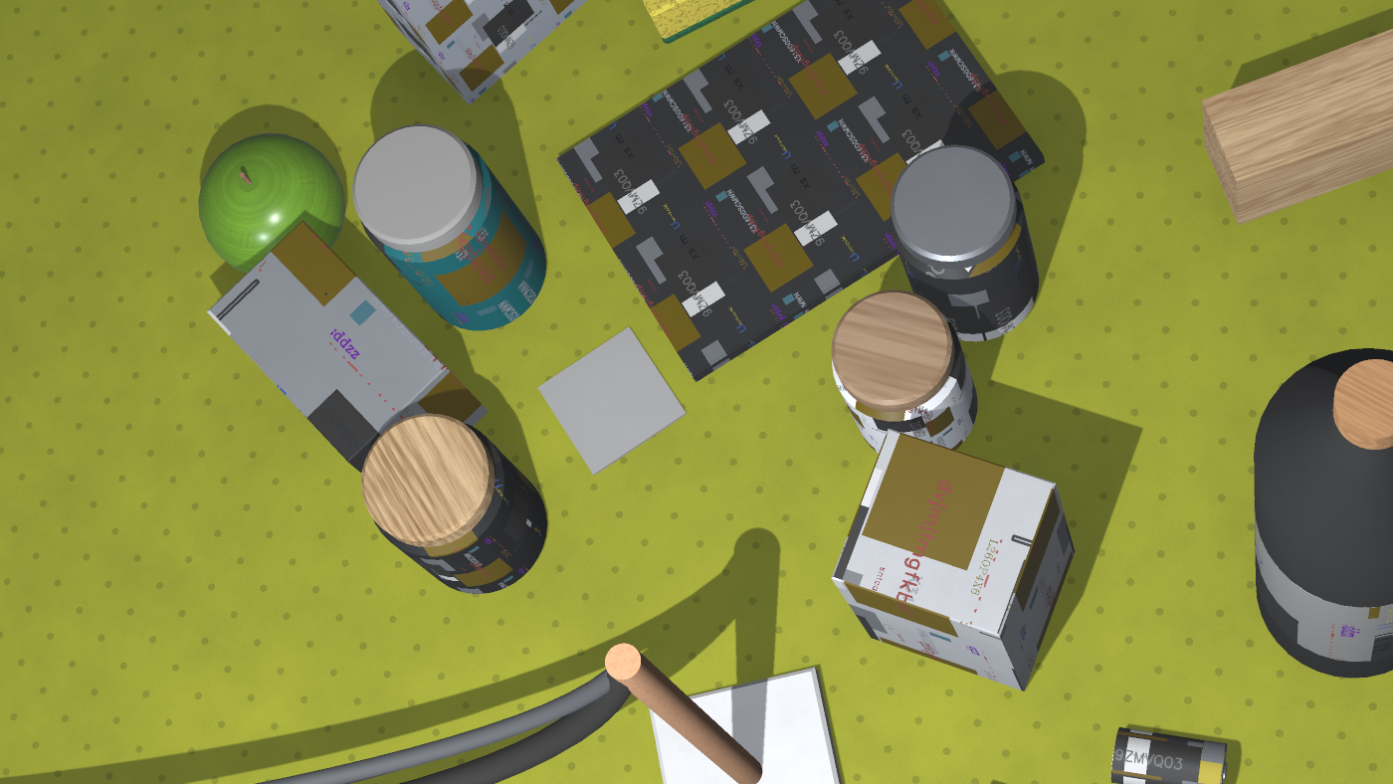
Find the depth of the box at (956, 558). (in m) 1.20 m
In this picture, how far from the camera is the battery at (1166, 759) in m? 1.26 m
Checking: how far is the box at (956, 558) from the tile at (611, 401) in m? 0.26 m
Report the depth value at the point at (1275, 377). (in m) 1.33 m
what depth is the tile at (611, 401) at
(in m) 1.39 m
Give the depth of the book at (784, 166) relative to the camera. (in m) 1.40 m
What is the distance between the camera and the point at (853, 399) in m? 1.28 m
quick check: the point at (1274, 467) or the point at (606, 354) closer to cam? The point at (1274, 467)
